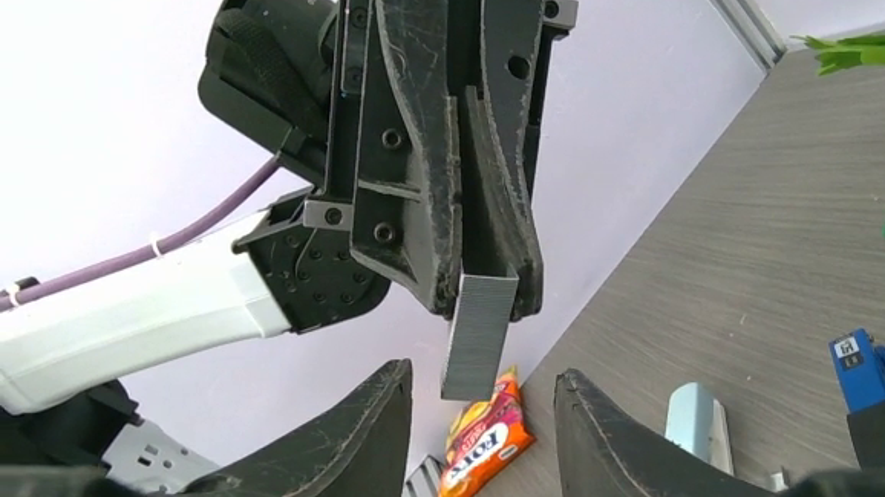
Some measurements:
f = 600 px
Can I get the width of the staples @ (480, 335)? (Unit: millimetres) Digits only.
12
